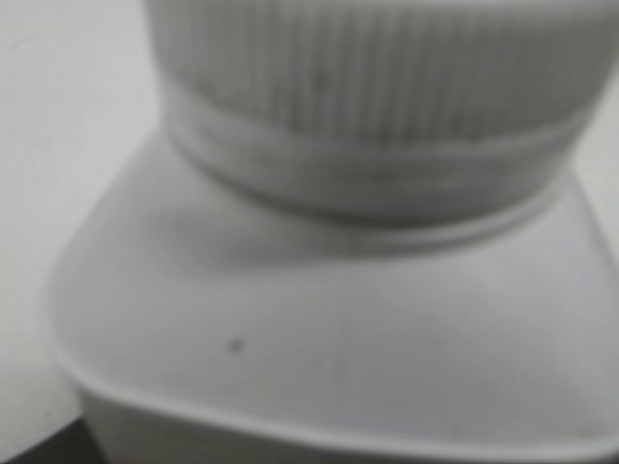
Report the depth difference of the spot at pixel [28, 109] with respect to the spot at pixel [84, 202]. (in millimeters)

45 millimeters

At what distance from the camera does the spot at pixel [47, 88] appear? (in millimeters)

239 millimeters

What's the distance to the spot at pixel [44, 81] from the camera position? (in millimeters)

244 millimeters

Which of these is closer to the viewer: the spot at pixel [585, 160] or the spot at pixel [149, 68]?

The spot at pixel [585, 160]

Is the gap between the camera and the spot at pixel [29, 43] smaller than 100 millimeters?

No

